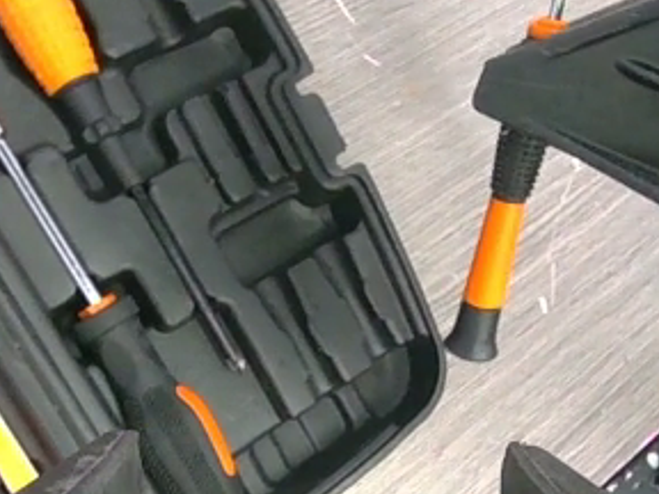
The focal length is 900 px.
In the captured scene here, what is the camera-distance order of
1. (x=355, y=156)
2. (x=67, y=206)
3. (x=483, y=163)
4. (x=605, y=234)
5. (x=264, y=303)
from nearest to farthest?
1. (x=67, y=206)
2. (x=264, y=303)
3. (x=355, y=156)
4. (x=483, y=163)
5. (x=605, y=234)

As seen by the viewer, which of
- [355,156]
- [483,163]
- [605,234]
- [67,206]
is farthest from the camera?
[605,234]

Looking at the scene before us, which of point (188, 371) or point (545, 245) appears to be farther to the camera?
point (545, 245)

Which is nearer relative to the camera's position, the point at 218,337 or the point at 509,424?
the point at 218,337

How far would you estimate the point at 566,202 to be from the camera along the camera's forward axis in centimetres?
46.4

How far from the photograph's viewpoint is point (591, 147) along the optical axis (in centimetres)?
22.1

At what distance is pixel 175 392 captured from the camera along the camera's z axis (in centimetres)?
32.4

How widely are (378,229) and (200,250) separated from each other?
3.03 inches

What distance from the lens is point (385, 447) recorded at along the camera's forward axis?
1.173ft

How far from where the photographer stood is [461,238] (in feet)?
1.41

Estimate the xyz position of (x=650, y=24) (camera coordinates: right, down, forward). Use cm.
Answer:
(7.2, -4.9, 20.6)

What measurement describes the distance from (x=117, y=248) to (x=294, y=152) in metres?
0.08

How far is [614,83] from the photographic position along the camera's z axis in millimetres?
214

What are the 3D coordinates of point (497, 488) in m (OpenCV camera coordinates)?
(0.080, 0.115, 0.418)

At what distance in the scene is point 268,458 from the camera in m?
0.36

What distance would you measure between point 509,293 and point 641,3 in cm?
24.6

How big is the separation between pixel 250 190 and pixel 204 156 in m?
0.02

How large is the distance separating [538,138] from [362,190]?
0.501 ft

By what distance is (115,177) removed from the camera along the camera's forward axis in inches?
13.28

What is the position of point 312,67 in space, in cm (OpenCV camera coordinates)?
(-0.7, -7.1, 37.0)

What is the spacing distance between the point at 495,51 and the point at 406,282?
0.15 meters

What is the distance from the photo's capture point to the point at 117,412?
1.046 feet

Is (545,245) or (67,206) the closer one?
(67,206)
